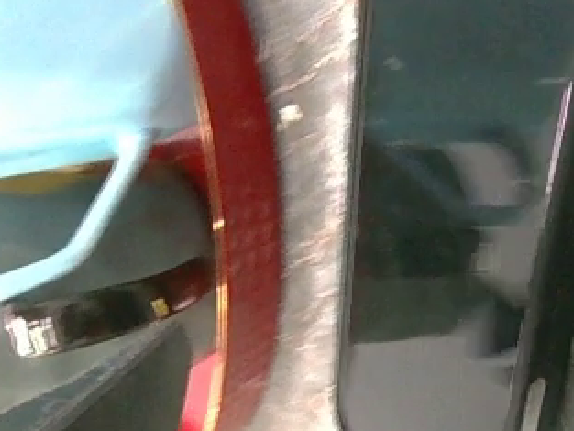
Distance from point (380, 254) to point (253, 417)?
Options: 8 centimeters | 20 centimeters | 13 centimeters | 5 centimeters
13 centimeters
How far does the camera sit from point (173, 250)?
Options: 13 centimeters | 25 centimeters | 7 centimeters | 47 centimeters
25 centimeters
For point (266, 76) and point (253, 417), whose distance to the camera is larger?
Options: point (253, 417) | point (266, 76)
point (253, 417)
I'd like the distance from the camera to point (63, 299).
Options: 20 centimeters | 13 centimeters | 9 centimeters
20 centimeters
When you look at this photo, can you tell me which of the two, point (307, 334) or point (380, 254), is positioned farther away from the camera that took it?
Options: point (307, 334) | point (380, 254)
point (307, 334)
Judging from the image, how far is point (173, 250) from point (307, 334)?
Options: 8 centimeters | 4 centimeters | 5 centimeters | 3 centimeters
5 centimeters
